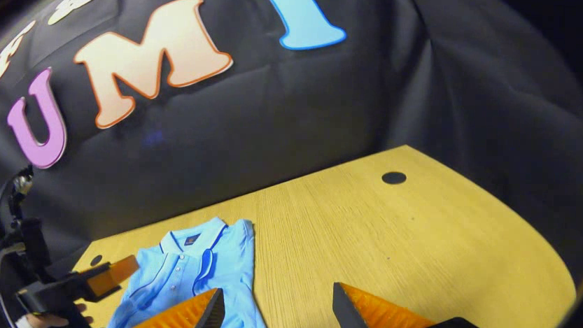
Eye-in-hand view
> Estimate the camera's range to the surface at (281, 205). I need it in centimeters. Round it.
48 centimeters
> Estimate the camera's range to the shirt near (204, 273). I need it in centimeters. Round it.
31 centimeters
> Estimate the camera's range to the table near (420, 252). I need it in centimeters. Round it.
26 centimeters
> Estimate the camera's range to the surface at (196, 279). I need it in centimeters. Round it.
29 centimeters
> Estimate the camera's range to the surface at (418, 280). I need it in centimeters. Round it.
22 centimeters
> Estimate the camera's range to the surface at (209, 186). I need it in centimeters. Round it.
54 centimeters
